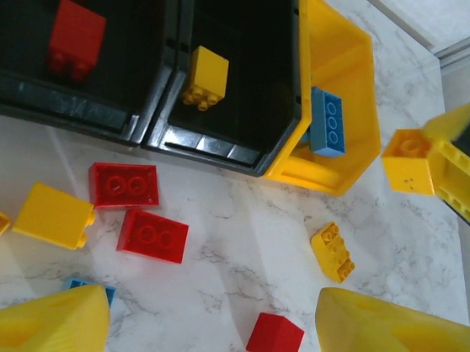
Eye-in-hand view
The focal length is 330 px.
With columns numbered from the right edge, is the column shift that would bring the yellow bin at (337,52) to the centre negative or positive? positive
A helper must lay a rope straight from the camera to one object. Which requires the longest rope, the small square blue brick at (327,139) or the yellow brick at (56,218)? the small square blue brick
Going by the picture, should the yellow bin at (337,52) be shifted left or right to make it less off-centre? left
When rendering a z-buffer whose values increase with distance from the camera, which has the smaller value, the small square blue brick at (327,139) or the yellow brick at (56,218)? the yellow brick
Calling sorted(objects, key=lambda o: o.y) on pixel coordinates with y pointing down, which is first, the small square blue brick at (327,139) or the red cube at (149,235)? the small square blue brick
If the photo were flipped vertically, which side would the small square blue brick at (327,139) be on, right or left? right
